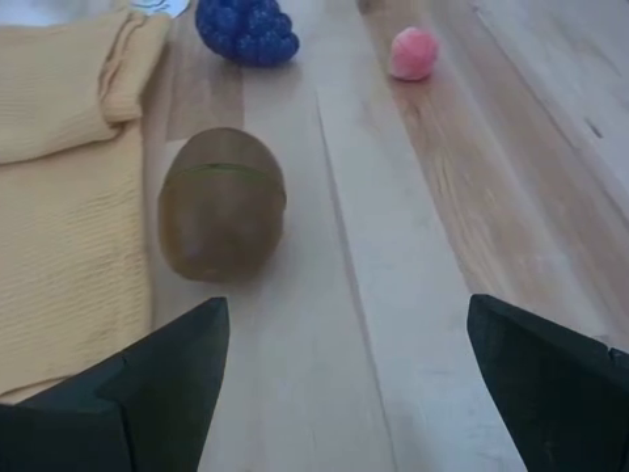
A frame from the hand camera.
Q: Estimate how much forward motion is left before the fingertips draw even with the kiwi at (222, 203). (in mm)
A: approx. 54 mm
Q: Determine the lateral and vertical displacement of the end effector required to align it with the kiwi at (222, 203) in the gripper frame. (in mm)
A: 42 mm left and 13 mm up
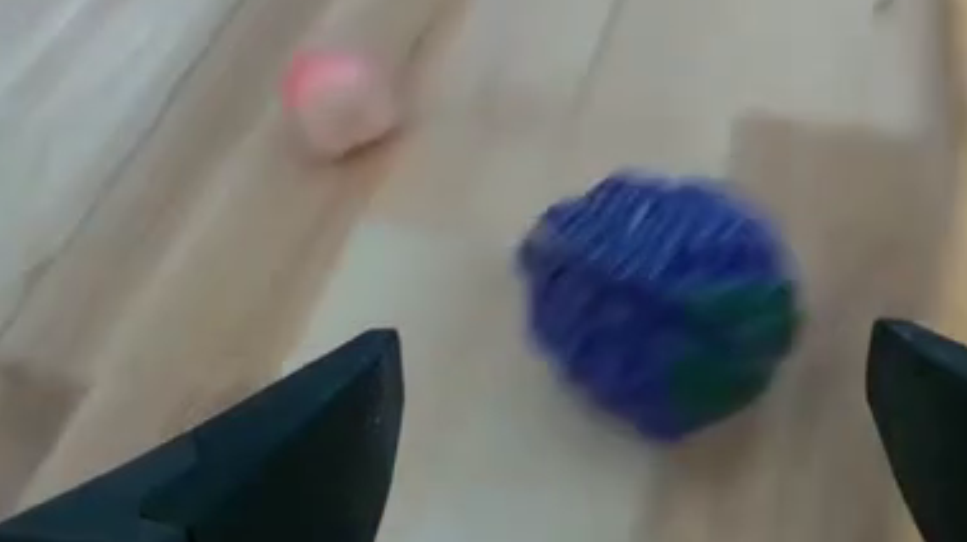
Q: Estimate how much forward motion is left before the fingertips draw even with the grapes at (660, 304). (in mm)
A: approx. 28 mm
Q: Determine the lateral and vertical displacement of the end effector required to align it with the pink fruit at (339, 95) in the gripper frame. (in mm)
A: 65 mm left and 13 mm up
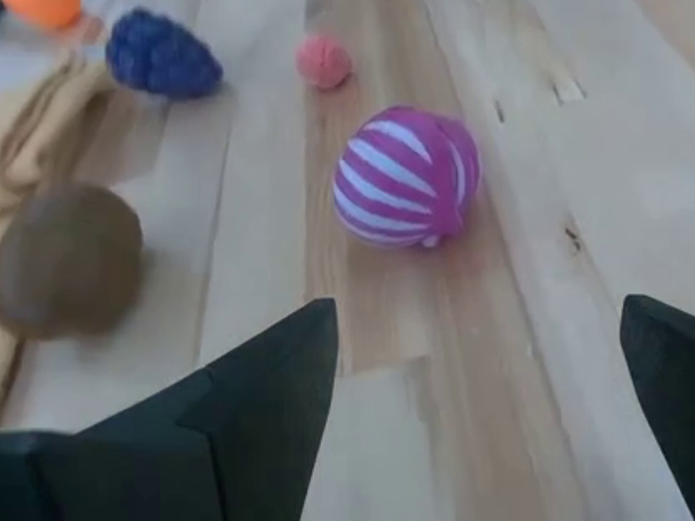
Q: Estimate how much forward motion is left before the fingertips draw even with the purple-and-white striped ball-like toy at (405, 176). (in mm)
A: approx. 73 mm
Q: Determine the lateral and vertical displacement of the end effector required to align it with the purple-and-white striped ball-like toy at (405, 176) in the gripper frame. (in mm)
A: 19 mm left and 9 mm up
